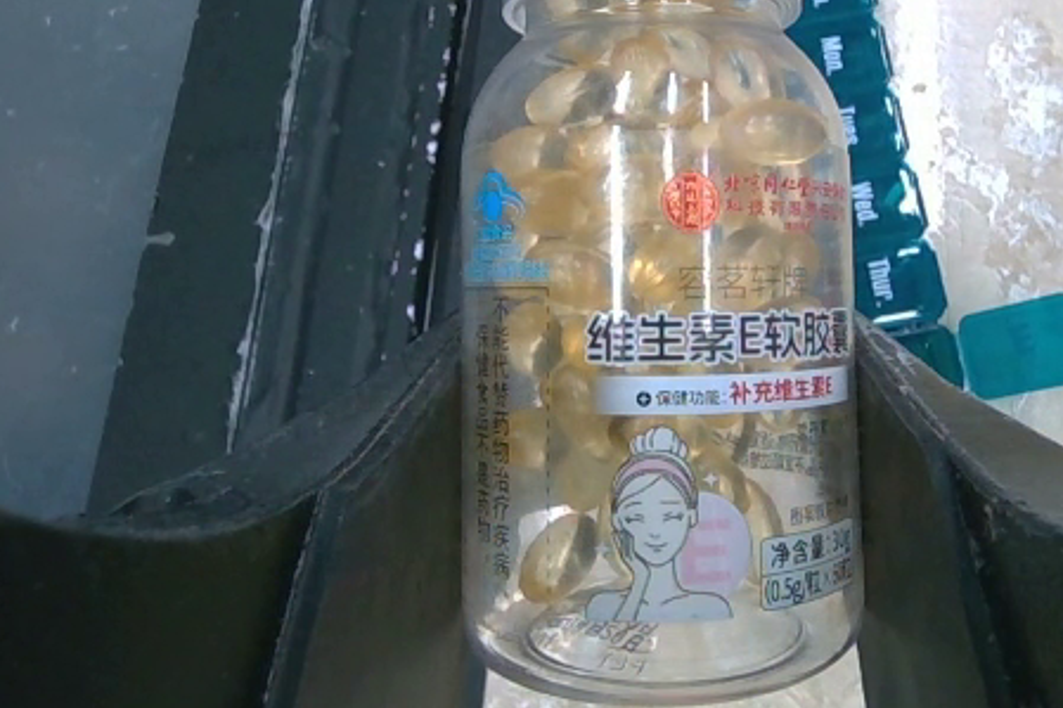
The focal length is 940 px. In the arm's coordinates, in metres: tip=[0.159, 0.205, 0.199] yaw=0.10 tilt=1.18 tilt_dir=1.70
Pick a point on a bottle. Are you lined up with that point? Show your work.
Bottle: pixel (661, 432)
Spot straight below the gripper: (663, 327)
Gap right in the image ≈ 0.004 m
Gap up in the image ≈ -0.020 m
Image right, in the arm's axes = (cos(yaw), sin(yaw)) = (cos(0.10), sin(0.10)) = (0.995, 0.100)
Image up, in the arm's axes = (-sin(yaw), cos(yaw)) = (-0.100, 0.995)
Move = gap right × image right + gap up × image up = 0.004 × (0.995, 0.100) + (-0.020) × (-0.100, 0.995) = (0.006, -0.019) m
Goal = tip + move = (0.159, 0.205) + (0.006, -0.019) = (0.165, 0.186) m
Distance to move = √(0.006² + (-0.019)²) = 0.01992 m
Lined up (within 0.02 m)? 0.01992 < 0.02, so yes
